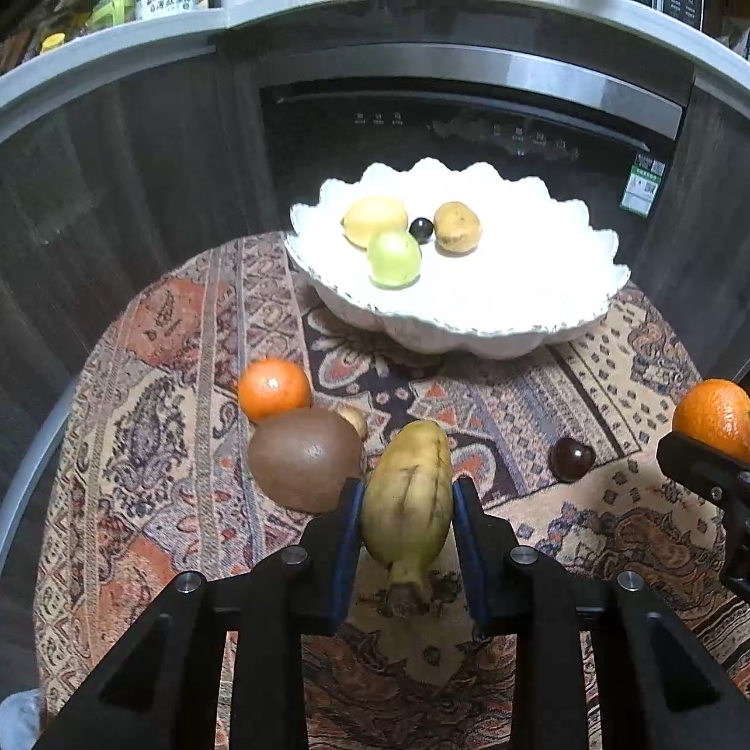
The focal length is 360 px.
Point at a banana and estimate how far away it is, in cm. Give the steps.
Location: (409, 497)
Edges: (363, 501), (451, 515)
Span in pixels = √((451 - 363)² + (515 - 501)²) = 89 px
Actual span ≈ 2.7 cm
Depth = focal length × actual span / span in pixels = 360 × 2.7 / 89 = 10.9 cm
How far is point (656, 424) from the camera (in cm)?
22.8
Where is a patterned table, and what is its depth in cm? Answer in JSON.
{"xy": [179, 351], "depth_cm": 26.5}
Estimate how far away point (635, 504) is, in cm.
19.3
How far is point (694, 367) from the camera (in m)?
0.281
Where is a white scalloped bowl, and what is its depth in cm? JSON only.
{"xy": [558, 327], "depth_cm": 20.2}
